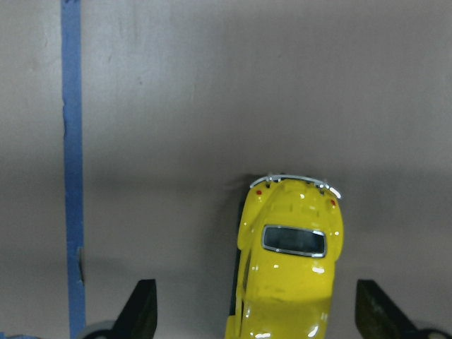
- hand lateral shift for the car near (291,227): Right by 13 millimeters
- Own-frame vertical fingertip shift toward the car near (291,227): Up
